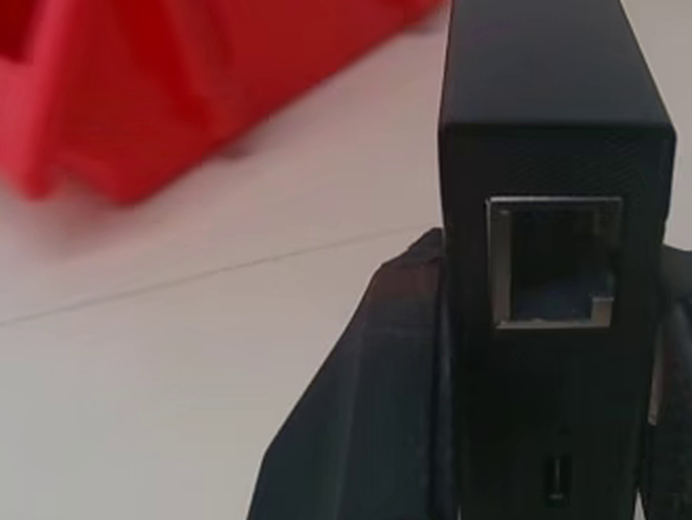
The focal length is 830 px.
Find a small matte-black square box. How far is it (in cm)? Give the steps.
Pixel: (552, 236)
Edge pixels: (449, 264), (657, 264)
Size in pixels = 657 - 449 = 208 px
Actual size ~ 1.8 cm
Depth = focal length * actual size / size in pixels = 830 * 1.8 / 208 = 7.2 cm
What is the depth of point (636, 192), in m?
0.071
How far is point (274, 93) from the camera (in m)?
0.283
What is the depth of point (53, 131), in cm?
21.4
